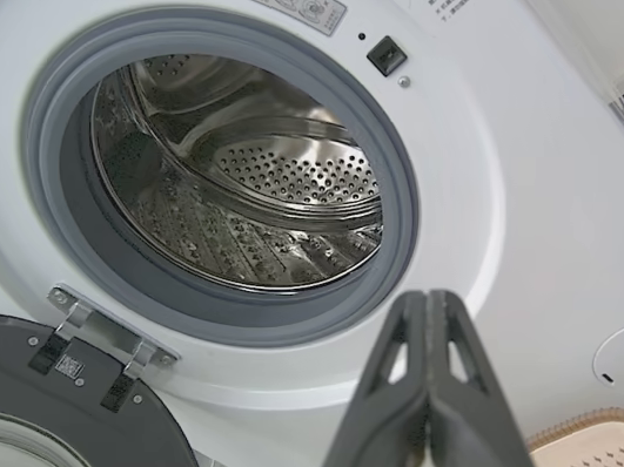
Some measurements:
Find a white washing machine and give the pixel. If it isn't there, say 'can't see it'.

column 564, row 177

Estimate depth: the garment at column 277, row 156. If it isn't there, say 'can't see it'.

can't see it

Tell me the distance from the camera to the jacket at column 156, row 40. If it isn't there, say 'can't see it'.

can't see it

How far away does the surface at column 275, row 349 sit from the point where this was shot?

63.3 cm

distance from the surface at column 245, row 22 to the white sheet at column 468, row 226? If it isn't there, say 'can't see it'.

can't see it

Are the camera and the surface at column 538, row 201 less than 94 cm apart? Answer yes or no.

yes

